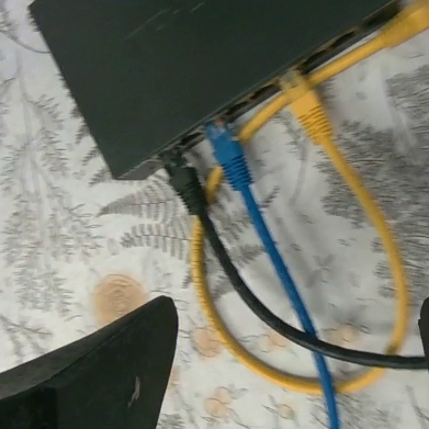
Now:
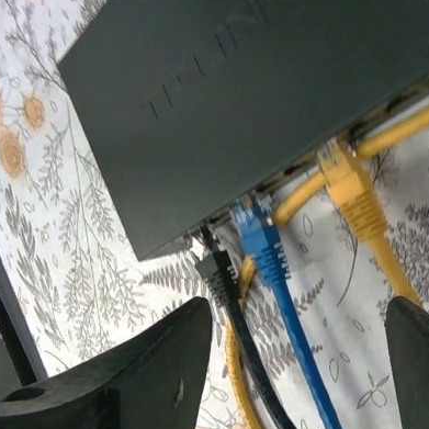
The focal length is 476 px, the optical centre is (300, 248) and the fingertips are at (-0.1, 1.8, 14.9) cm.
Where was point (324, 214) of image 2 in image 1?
[278, 133]
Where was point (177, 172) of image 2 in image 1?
[157, 98]
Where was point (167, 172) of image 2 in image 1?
[147, 98]
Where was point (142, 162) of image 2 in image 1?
[121, 92]
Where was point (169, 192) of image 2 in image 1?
[149, 115]
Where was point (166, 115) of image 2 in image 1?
[144, 52]
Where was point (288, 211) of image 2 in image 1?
[249, 130]
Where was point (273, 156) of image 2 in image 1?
[247, 79]
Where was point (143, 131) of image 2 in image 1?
[120, 67]
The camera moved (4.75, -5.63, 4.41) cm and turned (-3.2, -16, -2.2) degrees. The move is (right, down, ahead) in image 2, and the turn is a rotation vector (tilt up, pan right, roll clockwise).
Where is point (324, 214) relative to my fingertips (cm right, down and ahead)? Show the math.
Same point in image 1: (278, 133)
Lens distortion: small
Without the rotation = (278, 133) rotated by (3.2, 16, 2.2) degrees = (419, 102)
Shift in y = 102 − 214 = -112 px
Pixels from centre = 102 − 248 = -146 px
Depth = (focal length × move down − pixels from centre × move ahead) ÷ shift = (476 × (-5.63) − (-146) × 4.41) ÷ (-112) = (-2679.88 − (-643.86)) ÷ (-112) = -2036.02 ÷ (-112) = 18.2 cm
Right of the camera = (x − centre x) × depth ÷ focal length = (324 − 300) × 18.2 ÷ 476 = 0.9 cm
Down from the camera = (y − centre y) × depth ÷ focal length = (214 − 248) × 18.2 ÷ 476 = -1.3 cm
Offset = (right, down, depth) − fingertips = (0.9, -1.3, 18.2) − (-0.1, 1.8, 14.9) = (1.0, -3.1, 3.3) cm
Is that point where the fingertips would close? no
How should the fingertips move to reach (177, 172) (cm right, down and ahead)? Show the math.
Same point in image 1: (157, 98)
Lens distortion: small
Without the rotation = (157, 98) rotated by (3.2, 16, 2.2) degrees = (299, 72)
Shift in x = 299 − 177 = 122 px
Pixels from centre = 299 − 300 = -1 px
Depth = (focal length × move right − pixels from centre × move ahead) ÷ shift = (476 × 4.75 − (-1) × 4.41) ÷ 122 = (2261 − (-4.41)) ÷ 122 = 2265.41 ÷ 122 = 18.6 cm
Right of the camera = (x − centre x) × depth ÷ focal length = (177 − 300) × 18.6 ÷ 476 = -4.8 cm
Down from the camera = (y − centre y) × depth ÷ focal length = (172 − 248) × 18.6 ÷ 476 = -3.0 cm
Offset = (right, down, depth) − fingertips = (-4.8, -3.0, 18.6) − (-0.1, 1.8, 14.9) = (-4.7, -4.8, 3.7) cm
Is that point where the fingertips would close? no
